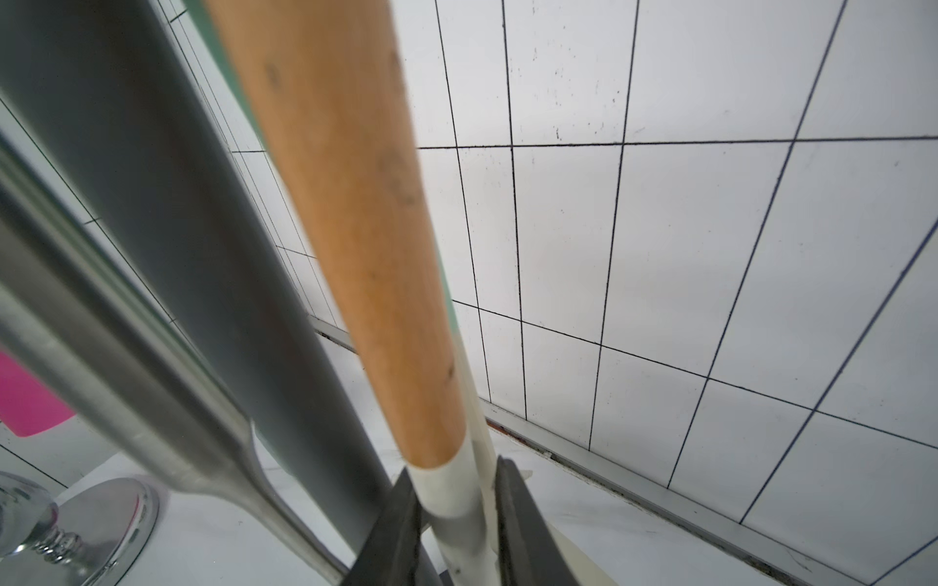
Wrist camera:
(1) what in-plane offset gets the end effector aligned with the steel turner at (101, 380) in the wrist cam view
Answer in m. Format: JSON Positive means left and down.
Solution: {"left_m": 0.073, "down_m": -0.043}
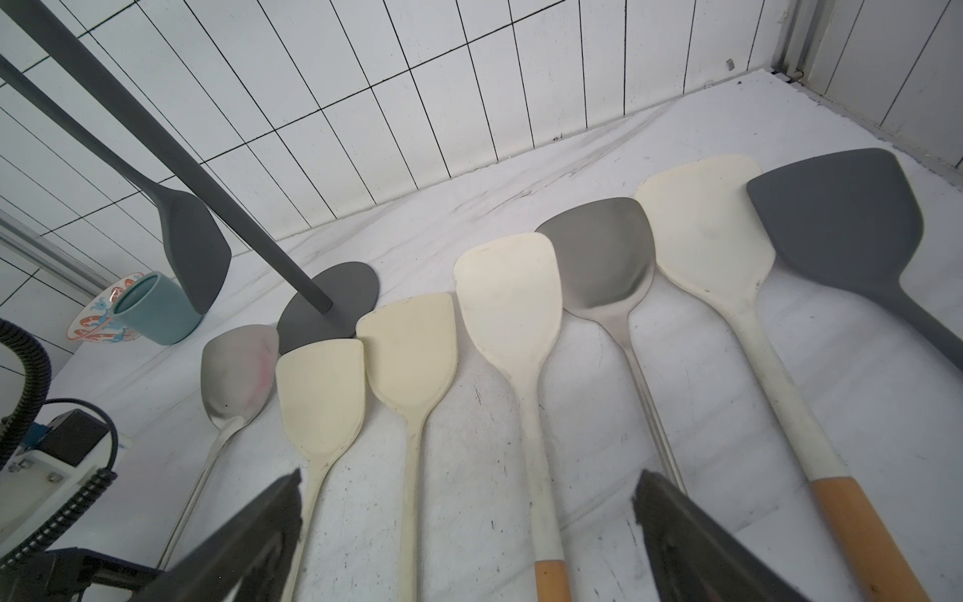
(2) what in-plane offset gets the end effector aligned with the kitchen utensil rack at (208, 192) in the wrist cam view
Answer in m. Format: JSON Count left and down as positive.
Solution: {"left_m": 0.223, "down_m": -0.037}
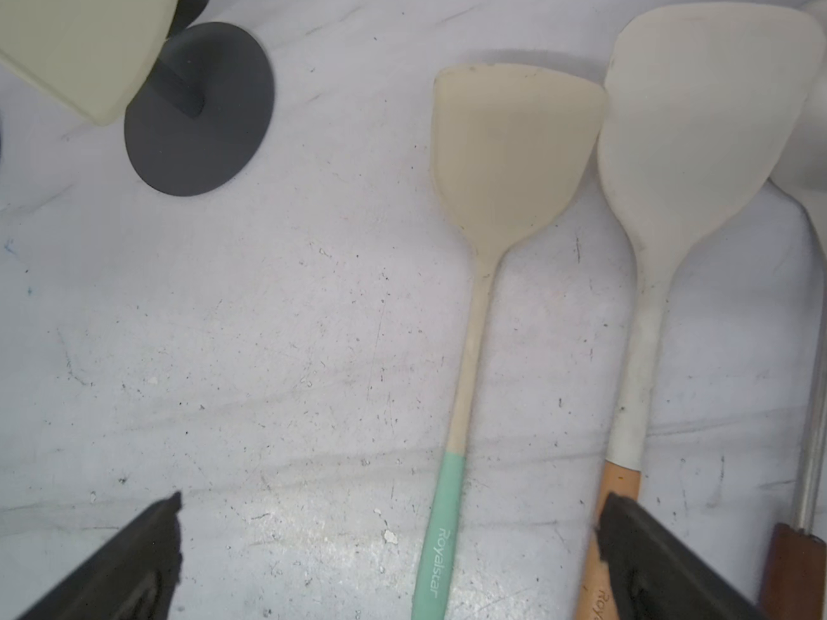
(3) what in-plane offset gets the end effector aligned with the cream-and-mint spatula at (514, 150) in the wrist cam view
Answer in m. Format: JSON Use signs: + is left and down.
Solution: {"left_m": -0.072, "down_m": -0.040}
